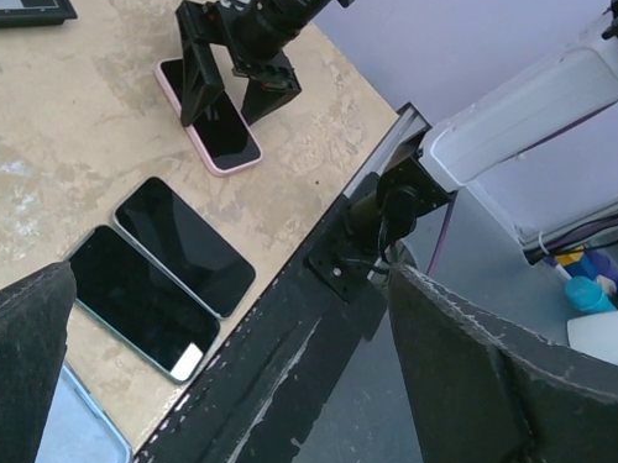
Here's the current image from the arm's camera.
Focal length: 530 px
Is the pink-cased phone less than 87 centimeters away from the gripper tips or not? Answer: yes
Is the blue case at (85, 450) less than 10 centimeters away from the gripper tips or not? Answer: no
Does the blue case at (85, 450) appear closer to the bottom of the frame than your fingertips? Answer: yes
